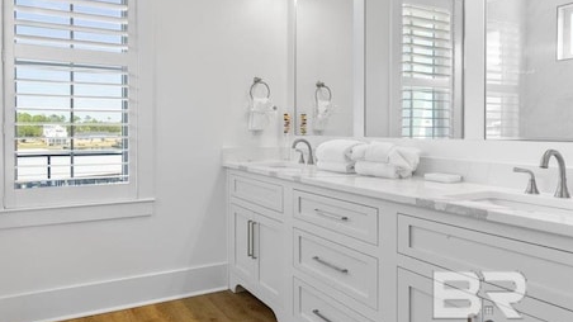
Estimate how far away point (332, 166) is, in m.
2.289
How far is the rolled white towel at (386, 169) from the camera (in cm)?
204.4
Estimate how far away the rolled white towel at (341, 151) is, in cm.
231.1
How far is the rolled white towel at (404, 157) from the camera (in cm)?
205.7
